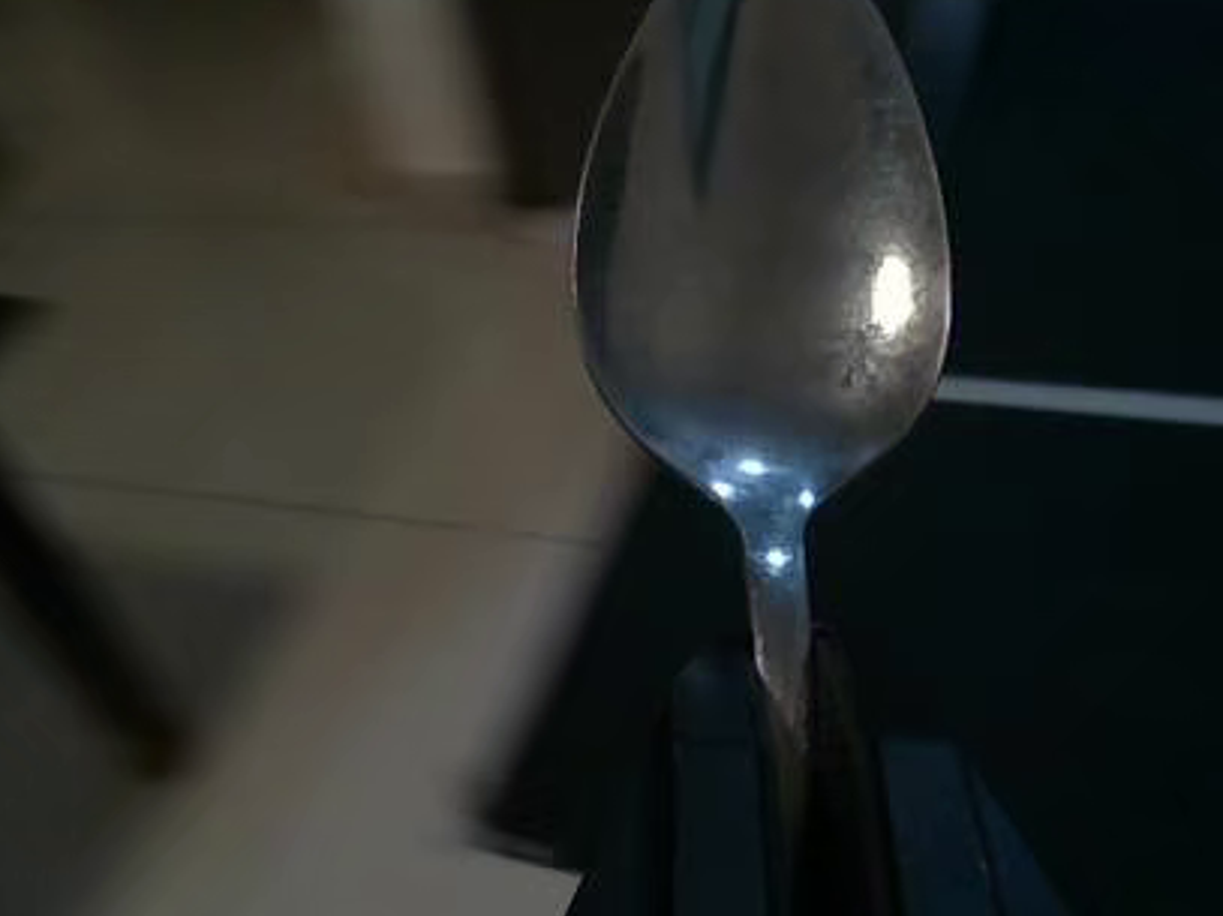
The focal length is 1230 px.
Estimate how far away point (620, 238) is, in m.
0.130
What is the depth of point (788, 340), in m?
0.123
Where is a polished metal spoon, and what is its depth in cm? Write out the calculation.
Position in the image: (761, 232)
Opposite edges: (584, 343), (945, 343)
Apparent span = 945 − 584 = 361 px
Physical span ≈ 4.0 cm
Depth = focal length × physical span / apparent span = 1230 × 4.0 / 361 = 13.6 cm
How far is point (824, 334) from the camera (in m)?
0.123
